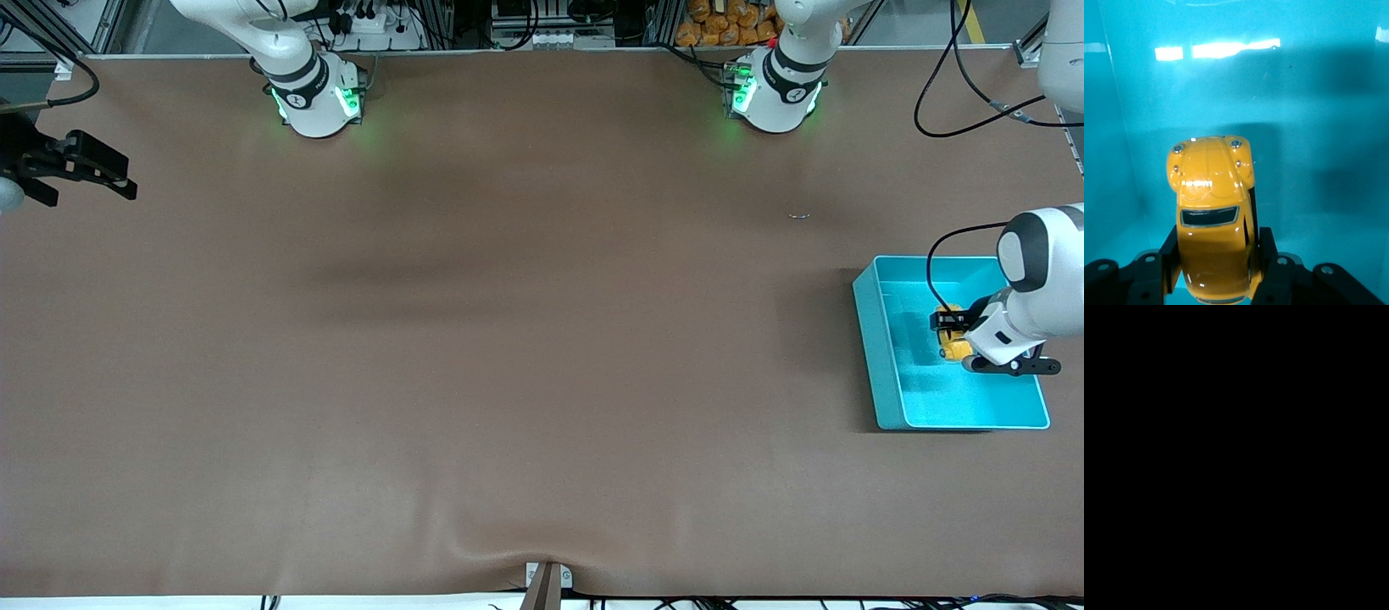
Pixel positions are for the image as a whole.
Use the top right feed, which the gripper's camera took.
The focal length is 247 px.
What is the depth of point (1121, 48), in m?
0.18
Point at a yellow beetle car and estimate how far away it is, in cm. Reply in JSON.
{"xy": [1212, 209], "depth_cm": 12.3}
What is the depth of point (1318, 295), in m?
0.10
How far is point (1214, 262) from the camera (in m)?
0.12
